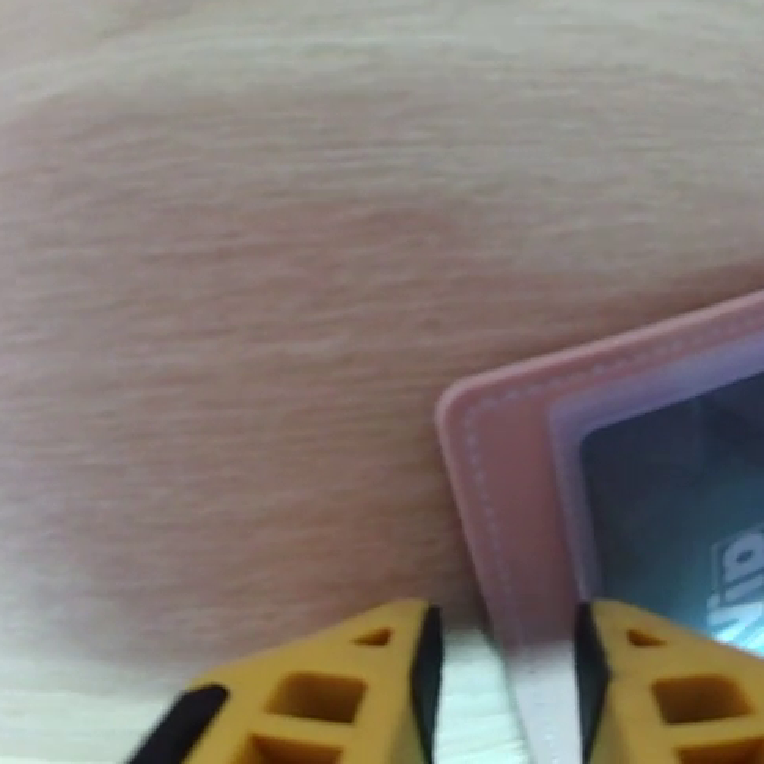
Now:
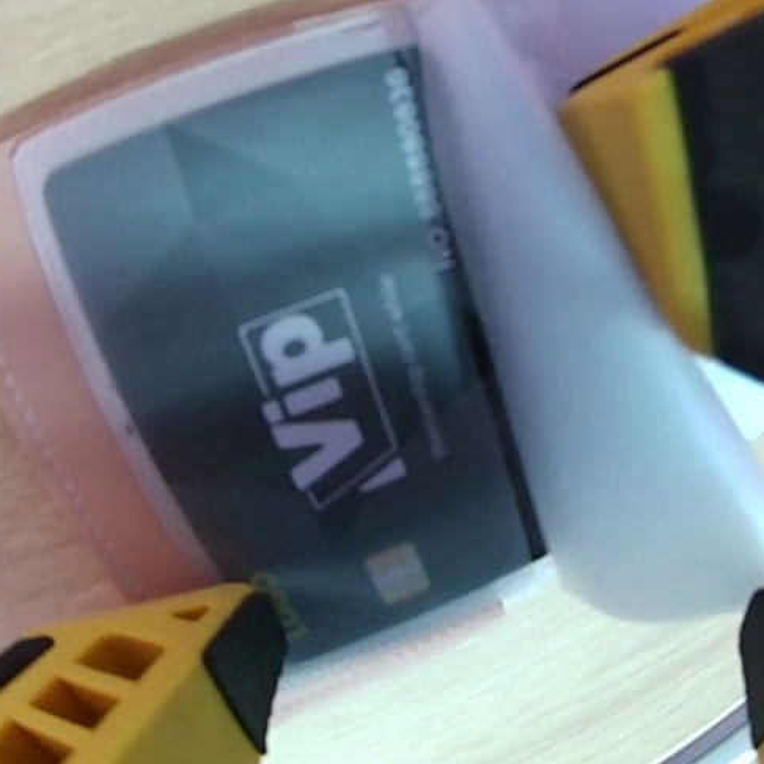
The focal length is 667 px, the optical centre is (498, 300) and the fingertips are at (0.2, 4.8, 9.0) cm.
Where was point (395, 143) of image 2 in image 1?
out of view
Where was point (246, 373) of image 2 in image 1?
[707, 578]
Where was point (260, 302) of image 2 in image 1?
[731, 525]
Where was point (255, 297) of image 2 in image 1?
[729, 522]
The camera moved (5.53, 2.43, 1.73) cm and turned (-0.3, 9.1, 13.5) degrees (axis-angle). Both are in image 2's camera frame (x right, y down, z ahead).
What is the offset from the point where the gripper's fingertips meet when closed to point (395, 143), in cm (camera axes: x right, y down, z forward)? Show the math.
In image 1: out of view, so can't triangulate
Depth ≈ 8.5 cm
Right of the camera = (x - centre x) * depth / focal length = (395 - 498) * 8.5 / 667 = -1.3 cm
Down from the camera = (y - centre y) * depth / focal length = (143 - 300) * 8.5 / 667 = -2.0 cm
From the fingertips = (right, down, depth) - fingertips = (-1.3, -2.0, 8.5) - (0.2, 4.8, 9.0) = (-1.5, -6.8, -0.5) cm
Is that point where the fingertips would close? no
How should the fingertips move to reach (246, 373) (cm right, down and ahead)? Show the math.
In image 1: (707, 578)
Lens distortion: too large to triangulate
Depth ≈ 8.4 cm
Right of the camera ≈ -3.4 cm
Down from the camera ≈ 1.0 cm
From the fingertips = (right, down, depth) - fingertips = (-3.4, 1.0, 8.4) - (0.2, 4.8, 9.0) = (-3.6, -3.8, -0.6) cm
Is that point where the fingertips would close? no
